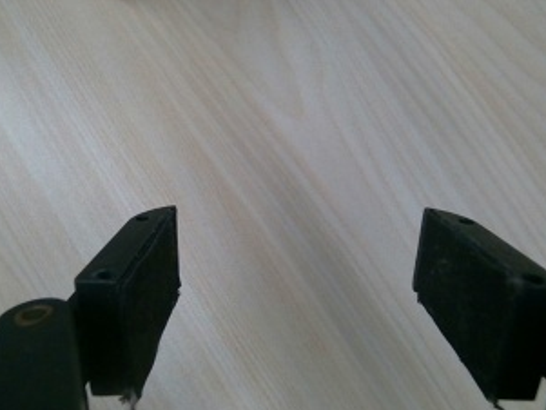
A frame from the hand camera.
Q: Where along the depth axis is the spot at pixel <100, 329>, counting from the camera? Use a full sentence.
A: The estimated depth of the spot at pixel <100, 329> from the camera is 0.068 m.
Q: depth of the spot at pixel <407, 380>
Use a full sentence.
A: The depth of the spot at pixel <407, 380> is 0.199 m.
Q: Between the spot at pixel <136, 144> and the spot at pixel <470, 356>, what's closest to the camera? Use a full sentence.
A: The spot at pixel <136, 144> and the spot at pixel <470, 356> differ in depth, and the closer of them is the spot at pixel <470, 356>.
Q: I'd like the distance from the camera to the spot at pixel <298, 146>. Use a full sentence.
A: The camera sees the spot at pixel <298, 146> at a depth of 0.202 m.
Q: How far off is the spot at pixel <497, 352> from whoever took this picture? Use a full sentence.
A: The depth of the spot at pixel <497, 352> is 0.073 m.
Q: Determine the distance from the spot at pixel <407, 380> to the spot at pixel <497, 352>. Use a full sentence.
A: A straight line from the spot at pixel <407, 380> to the spot at pixel <497, 352> would be 0.142 m long.
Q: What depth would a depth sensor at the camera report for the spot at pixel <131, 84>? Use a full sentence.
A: The estimated depth of the spot at pixel <131, 84> from the camera is 0.200 m.
